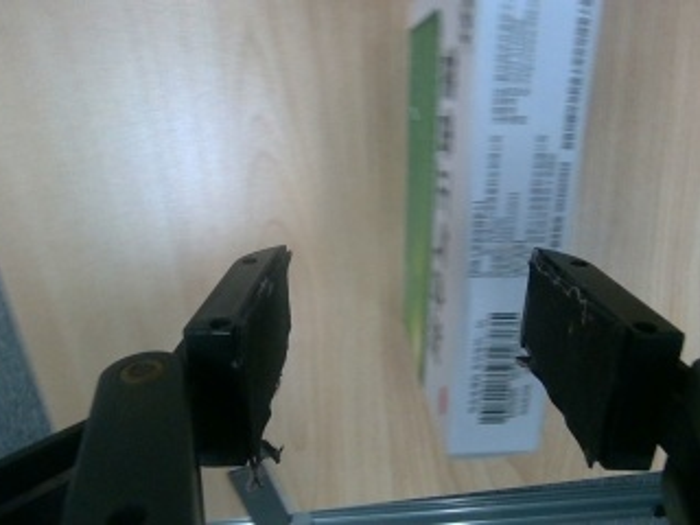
<question>Please compute the straight-line distance between the spot at pixel (615, 79) and the carton seen at (510, 197). Tell me briefly.</question>
<answer>Looks like 12.0 cm.</answer>
<question>how far apart the spot at pixel (598, 101) and the spot at pixel (103, 246)
Tell me briefly.</question>
<answer>My estimate is 22.3 cm.</answer>
<question>what's the gap in depth from the spot at pixel (497, 359) to the spot at pixel (598, 101)
Tell me briefly.</question>
<answer>Around 6.6 cm deeper.</answer>
<question>Tell me if the spot at pixel (103, 246) is farther away than the carton seen at (510, 197).</question>
<answer>yes</answer>
<question>Please tell me the depth of the spot at pixel (626, 346) as seen from the camera. Tell me briefly.</question>
<answer>Estimated at 6.8 cm.</answer>
<question>What depth does the camera see the spot at pixel (71, 88) at? Tell me briefly.</question>
<answer>The camera is 19.0 cm from the spot at pixel (71, 88).</answer>
